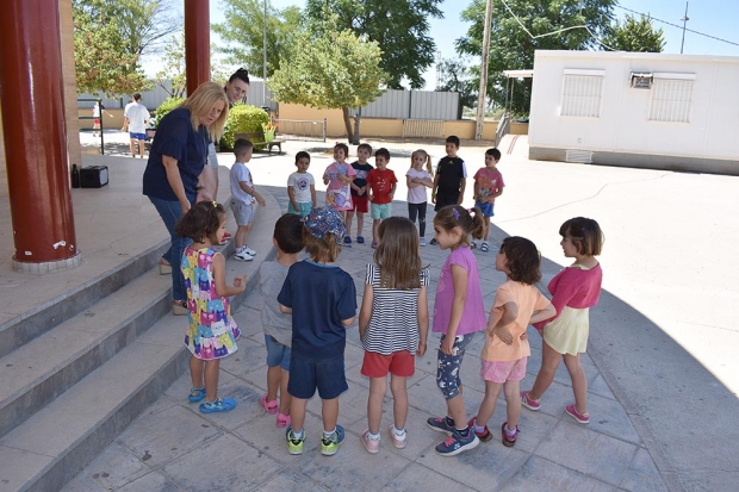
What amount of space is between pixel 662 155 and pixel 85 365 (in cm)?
1936

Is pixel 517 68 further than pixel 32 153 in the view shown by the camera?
Yes

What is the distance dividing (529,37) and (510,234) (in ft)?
86.0

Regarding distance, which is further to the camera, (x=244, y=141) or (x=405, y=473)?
(x=244, y=141)

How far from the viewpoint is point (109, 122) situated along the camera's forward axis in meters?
30.2

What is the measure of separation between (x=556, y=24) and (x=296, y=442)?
32.8m

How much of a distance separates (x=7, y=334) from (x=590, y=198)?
11250 millimetres

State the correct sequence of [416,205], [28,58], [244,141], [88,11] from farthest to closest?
[88,11] → [416,205] → [244,141] → [28,58]

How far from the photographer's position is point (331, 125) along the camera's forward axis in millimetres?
29516

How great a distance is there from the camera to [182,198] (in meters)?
4.02

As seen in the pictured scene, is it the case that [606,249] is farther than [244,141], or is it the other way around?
[606,249]

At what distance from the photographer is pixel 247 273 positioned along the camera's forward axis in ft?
18.3

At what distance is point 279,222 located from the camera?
10.2ft

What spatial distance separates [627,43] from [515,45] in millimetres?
6962

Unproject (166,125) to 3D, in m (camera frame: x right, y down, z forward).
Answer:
(-1.31, -0.78, 3.96)

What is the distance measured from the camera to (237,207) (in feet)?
20.0

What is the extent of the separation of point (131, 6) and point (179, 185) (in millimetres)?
31774

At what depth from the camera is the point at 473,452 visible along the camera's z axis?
10.8ft

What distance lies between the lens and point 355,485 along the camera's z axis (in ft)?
9.71

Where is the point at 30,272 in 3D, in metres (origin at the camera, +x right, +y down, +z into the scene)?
(-2.35, 0.18, 4.25)

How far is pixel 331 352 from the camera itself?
2.97 m

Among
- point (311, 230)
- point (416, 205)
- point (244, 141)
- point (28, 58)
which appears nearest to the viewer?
point (311, 230)

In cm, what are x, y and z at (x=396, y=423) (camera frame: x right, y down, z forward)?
(14, 95, 328)
